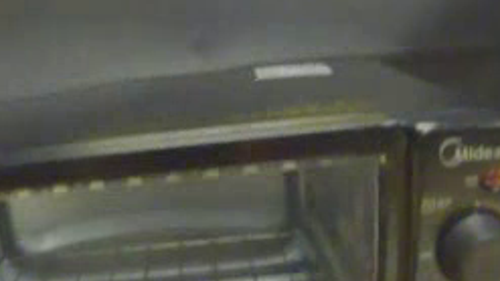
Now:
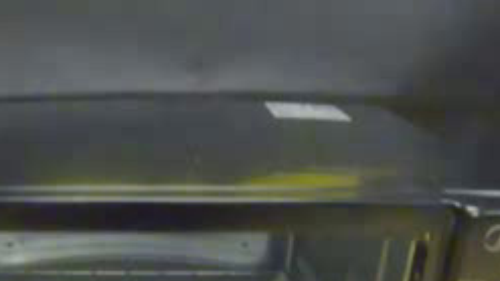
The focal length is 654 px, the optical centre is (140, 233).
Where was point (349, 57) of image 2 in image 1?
[349, 21]
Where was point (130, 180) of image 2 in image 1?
[99, 139]
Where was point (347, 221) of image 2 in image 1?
[307, 154]
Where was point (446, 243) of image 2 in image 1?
[403, 164]
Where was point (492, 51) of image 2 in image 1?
[493, 1]
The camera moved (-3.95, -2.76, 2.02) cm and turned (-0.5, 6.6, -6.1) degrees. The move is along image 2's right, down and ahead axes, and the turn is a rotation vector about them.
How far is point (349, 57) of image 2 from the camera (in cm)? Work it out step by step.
Match in image 1: (349, 21)
Lens distortion: too large to triangulate
Depth by eye ~ 58.1 cm
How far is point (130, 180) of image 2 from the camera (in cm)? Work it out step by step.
Match in image 1: (99, 139)
Lens distortion: too large to triangulate
Depth by eye ~ 24.5 cm
